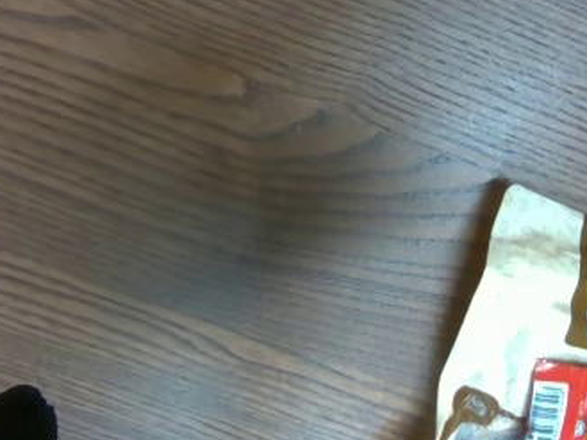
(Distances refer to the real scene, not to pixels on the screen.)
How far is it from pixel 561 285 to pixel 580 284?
1.0cm

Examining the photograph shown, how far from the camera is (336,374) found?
30.3 cm

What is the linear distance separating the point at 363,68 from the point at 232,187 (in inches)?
3.32

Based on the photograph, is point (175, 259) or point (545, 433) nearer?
point (545, 433)

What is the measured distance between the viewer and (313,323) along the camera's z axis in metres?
0.298

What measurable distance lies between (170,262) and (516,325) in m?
0.169

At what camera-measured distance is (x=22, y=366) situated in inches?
12.53

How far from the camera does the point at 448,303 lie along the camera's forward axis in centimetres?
28.8

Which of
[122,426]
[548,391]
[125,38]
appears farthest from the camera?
[122,426]

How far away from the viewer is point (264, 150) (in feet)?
0.919

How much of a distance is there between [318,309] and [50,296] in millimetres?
137

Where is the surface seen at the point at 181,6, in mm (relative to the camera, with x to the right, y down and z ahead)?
(-51, -98, 269)

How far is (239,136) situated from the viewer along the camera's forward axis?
0.918 feet

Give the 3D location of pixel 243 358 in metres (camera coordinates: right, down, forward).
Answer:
(-0.025, 0.072, 0.305)

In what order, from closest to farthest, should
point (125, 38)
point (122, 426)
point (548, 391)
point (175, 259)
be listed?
point (548, 391) → point (125, 38) → point (175, 259) → point (122, 426)

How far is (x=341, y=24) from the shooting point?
26.4 cm

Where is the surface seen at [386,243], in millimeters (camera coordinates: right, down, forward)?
(46, 11, 285)

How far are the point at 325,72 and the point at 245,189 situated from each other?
0.068 m

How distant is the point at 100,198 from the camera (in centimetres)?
29.3

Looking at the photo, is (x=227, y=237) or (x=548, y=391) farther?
(x=227, y=237)

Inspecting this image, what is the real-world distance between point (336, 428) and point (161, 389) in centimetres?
9.5

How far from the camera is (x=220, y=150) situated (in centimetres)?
28.2

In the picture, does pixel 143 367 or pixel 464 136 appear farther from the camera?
pixel 143 367
